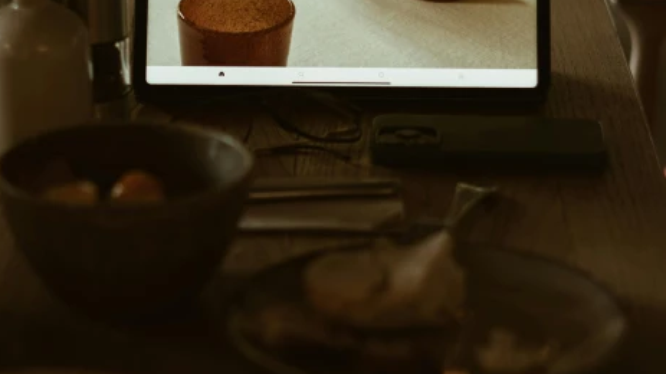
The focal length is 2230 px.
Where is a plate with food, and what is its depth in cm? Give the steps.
Location: (427, 322)
Edge pixels: (229, 320), (626, 325)
Span in pixels = sqrt((626 - 229)**2 + (325 - 320)**2) = 397 px
Actual span ~ 21.9 cm
Depth = focal length * actual span / span in pixels = 2230 * 21.9 / 397 = 123.0 cm
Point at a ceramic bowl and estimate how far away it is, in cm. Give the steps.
Location: (127, 235)
Edge pixels: (9, 223), (242, 206)
Span in pixels = sqrt((242 - 9)**2 + (223 - 206)**2) = 234 px
Actual span ~ 13.0 cm
Depth = focal length * actual span / span in pixels = 2230 * 13.0 / 234 = 123.9 cm
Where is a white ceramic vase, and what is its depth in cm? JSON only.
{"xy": [32, 66], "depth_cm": 139.1}
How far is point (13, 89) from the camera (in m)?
1.396
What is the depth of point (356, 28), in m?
1.573
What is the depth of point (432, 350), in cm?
122.7
